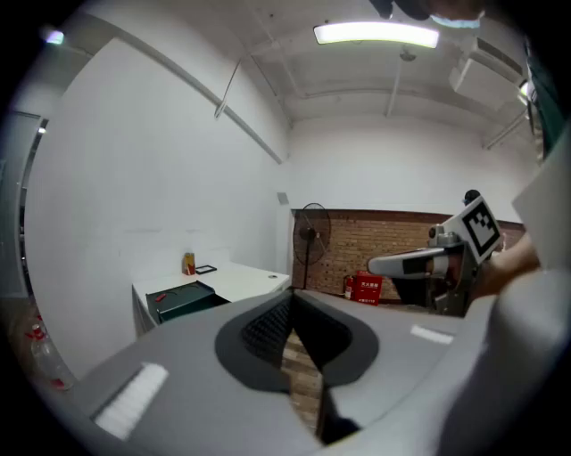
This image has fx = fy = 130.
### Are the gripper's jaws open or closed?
Slightly open

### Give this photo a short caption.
Gripper's fisheye view of a white-walled room

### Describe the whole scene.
A fisheye view looks past a grey and black gripper into a room with tall white walls and a bright ceiling light. On the left is a white table with a dark green tray and a yellowish container, and a black standing fan is near the back by a low stretch of brick wall. Red firefighting equipment sits by the bricks, and on the right a person's arm is next to another device carrying a black and white square marker.

### Please compute the straight-line distance between the green box seen at (181, 301) and the spot at pixel (192, 270). (Unit: m)
0.44 meters.

### Give me the depth of the green box seen at (181, 301). (Unit: m)
0.36 meters.

### is the spot at pixel (329, 243) closer than 1 meter to the camera
(Y/N)
N.

